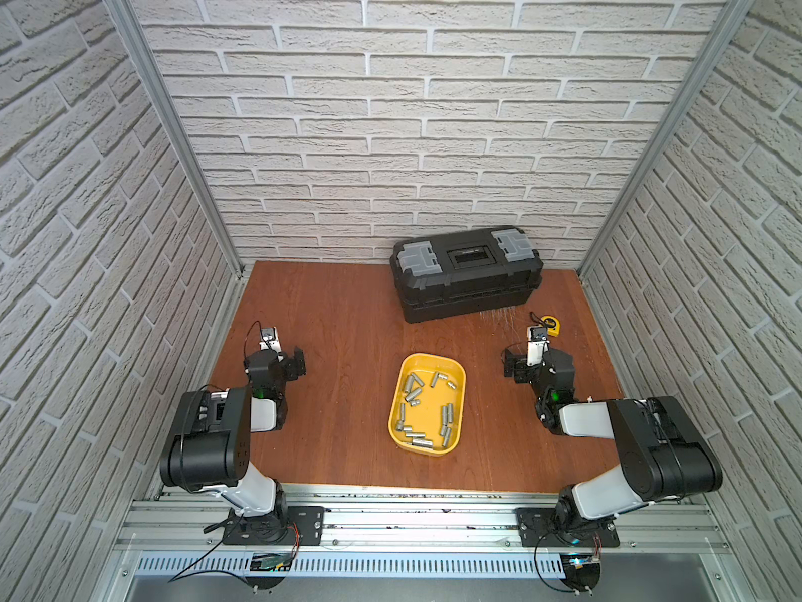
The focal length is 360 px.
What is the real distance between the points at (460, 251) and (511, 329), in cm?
28.3
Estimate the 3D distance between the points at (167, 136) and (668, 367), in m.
1.348
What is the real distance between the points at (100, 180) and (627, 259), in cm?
128.4
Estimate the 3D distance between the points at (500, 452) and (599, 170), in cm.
79.6
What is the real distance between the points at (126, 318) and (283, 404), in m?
0.368
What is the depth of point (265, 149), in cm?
94.9
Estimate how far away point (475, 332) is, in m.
1.074
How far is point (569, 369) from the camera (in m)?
0.722
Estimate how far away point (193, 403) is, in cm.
50.8
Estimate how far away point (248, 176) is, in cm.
100.8
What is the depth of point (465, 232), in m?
1.152
